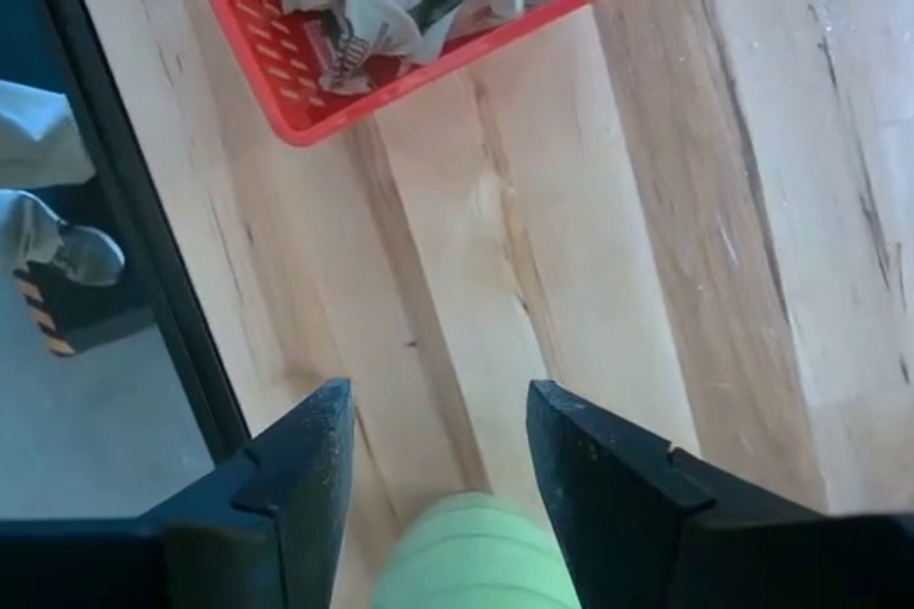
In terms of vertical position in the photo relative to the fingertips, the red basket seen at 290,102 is further up.
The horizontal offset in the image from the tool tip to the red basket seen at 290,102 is 43 mm to the left.
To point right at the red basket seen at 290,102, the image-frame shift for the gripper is up.
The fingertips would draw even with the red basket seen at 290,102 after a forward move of 85 mm.
